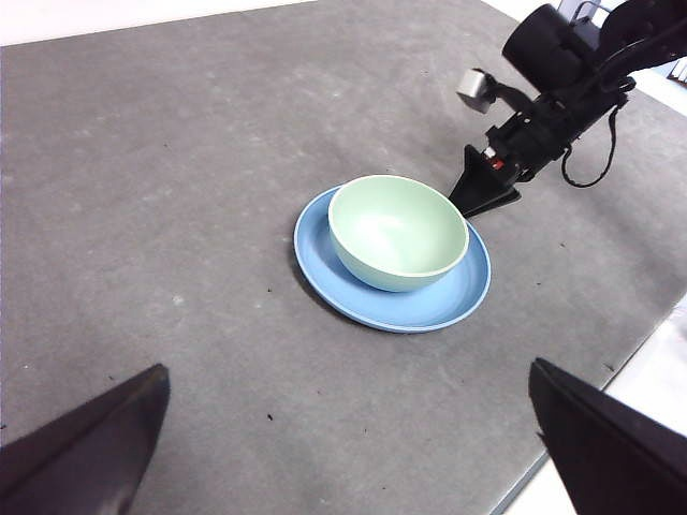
tool tip to the pale green bowl near (397, 230) ... 415 millimetres.
hand lateral shift for the blue plate near (429, 311) ... Right: 73 millimetres.
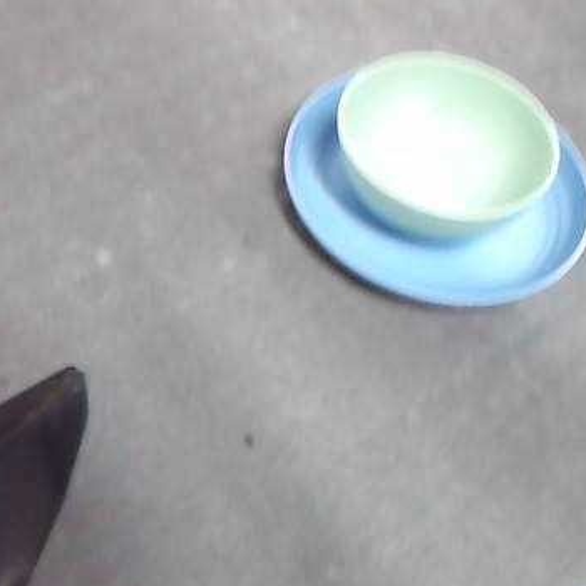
tool tip to the blue plate near (493, 273) ... 342 millimetres.
hand lateral shift for the green bowl near (446, 143) ... Right: 52 millimetres.
